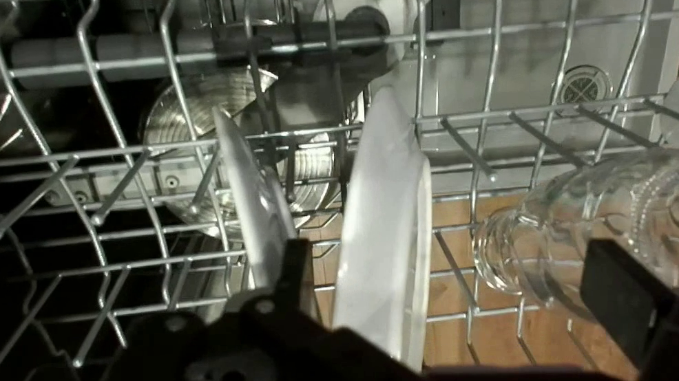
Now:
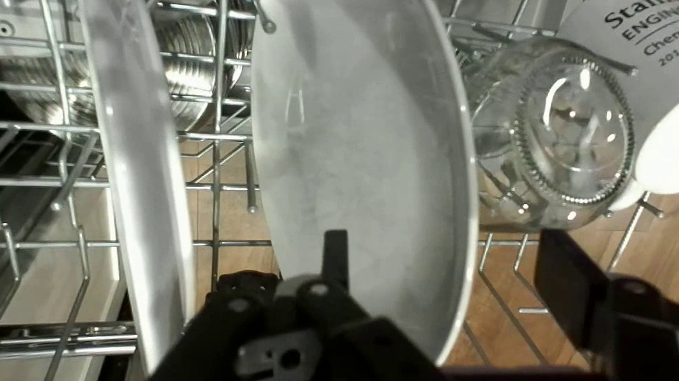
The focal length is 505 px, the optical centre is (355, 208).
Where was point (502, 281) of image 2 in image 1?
hidden
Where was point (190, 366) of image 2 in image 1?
on the gripper
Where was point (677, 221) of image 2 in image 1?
out of view
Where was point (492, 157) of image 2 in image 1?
hidden
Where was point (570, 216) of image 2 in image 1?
out of view
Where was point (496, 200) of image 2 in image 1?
hidden
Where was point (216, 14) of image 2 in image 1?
[336, 145]
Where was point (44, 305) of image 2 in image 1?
hidden
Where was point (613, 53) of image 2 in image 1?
out of view
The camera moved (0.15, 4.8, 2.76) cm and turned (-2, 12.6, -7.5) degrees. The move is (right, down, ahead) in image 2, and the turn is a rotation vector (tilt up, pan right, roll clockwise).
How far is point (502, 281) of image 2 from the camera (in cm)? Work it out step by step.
In image 1: hidden, so can't triangulate
Depth by eye ≈ 119.6 cm
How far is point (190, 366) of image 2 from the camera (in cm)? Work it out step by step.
In image 1: it moves with the camera, so can't triangulate
Depth by eye ≈ 9.5 cm
